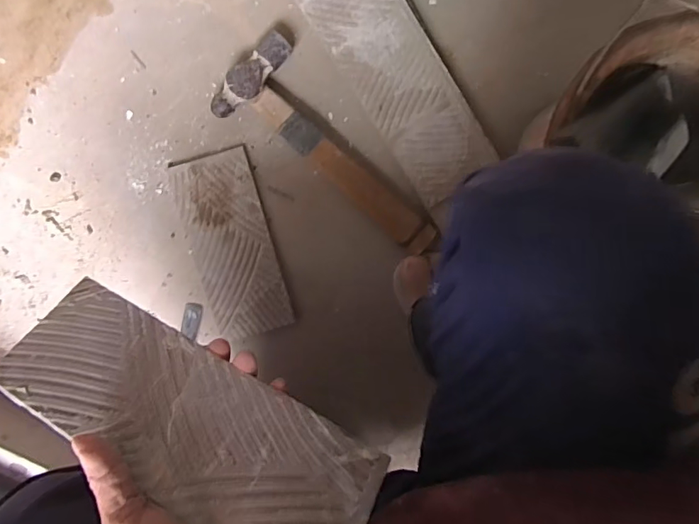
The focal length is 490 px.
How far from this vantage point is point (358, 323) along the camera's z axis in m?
0.620

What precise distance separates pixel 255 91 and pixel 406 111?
17.2 cm

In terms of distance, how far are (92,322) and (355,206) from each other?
0.328 meters

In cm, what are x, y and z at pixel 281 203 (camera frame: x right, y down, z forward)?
(-8.6, -7.2, 57.2)

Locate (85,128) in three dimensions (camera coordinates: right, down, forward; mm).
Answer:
(-309, -155, 511)

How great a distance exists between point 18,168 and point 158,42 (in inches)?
8.81

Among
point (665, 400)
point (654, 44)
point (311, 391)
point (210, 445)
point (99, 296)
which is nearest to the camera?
point (665, 400)

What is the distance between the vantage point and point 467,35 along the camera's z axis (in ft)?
1.845

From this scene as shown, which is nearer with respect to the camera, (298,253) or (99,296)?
(99,296)

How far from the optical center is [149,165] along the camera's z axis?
0.535 metres

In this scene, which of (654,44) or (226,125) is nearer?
(654,44)

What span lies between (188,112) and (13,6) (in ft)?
0.745

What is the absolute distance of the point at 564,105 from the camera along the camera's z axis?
0.444 m

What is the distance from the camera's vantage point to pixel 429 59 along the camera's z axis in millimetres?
540

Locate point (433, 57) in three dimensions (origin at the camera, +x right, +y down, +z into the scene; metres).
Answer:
(0.088, -0.229, 0.540)

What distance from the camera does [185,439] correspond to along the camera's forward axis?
0.308 metres

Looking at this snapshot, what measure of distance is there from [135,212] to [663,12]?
0.548 meters

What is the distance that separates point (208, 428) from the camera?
316 mm

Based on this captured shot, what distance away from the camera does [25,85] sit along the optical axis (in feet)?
1.601

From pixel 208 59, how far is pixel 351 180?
0.216 meters

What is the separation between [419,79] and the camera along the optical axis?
545 millimetres

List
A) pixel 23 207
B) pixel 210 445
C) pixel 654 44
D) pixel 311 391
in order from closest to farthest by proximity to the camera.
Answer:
pixel 210 445 < pixel 654 44 < pixel 23 207 < pixel 311 391

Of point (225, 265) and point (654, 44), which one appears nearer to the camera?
point (654, 44)
